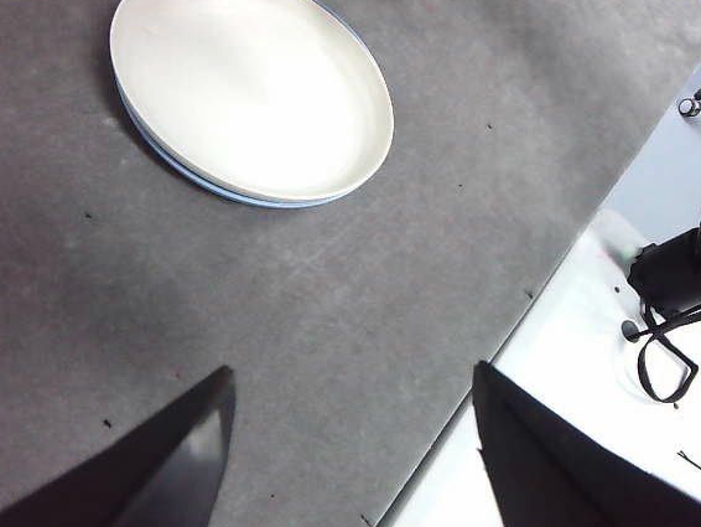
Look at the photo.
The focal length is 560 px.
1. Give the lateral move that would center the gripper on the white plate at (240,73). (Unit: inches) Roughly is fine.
Left 3 in
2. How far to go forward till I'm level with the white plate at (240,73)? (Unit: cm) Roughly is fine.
About 34 cm
